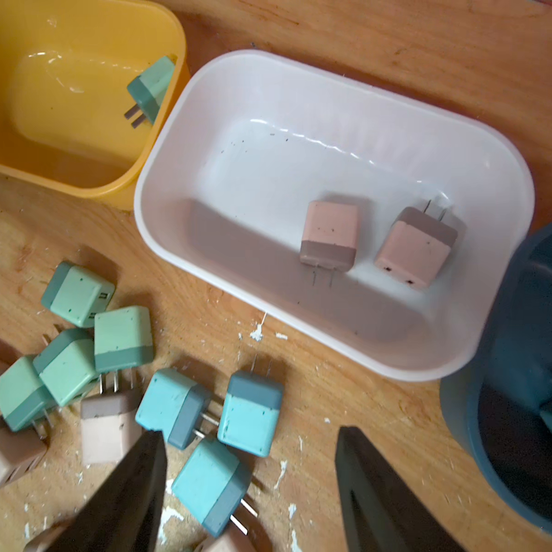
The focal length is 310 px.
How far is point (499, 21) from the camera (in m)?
0.279
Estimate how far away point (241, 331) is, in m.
0.263
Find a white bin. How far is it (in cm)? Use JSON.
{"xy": [249, 166], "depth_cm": 28.6}
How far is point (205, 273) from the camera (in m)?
0.207
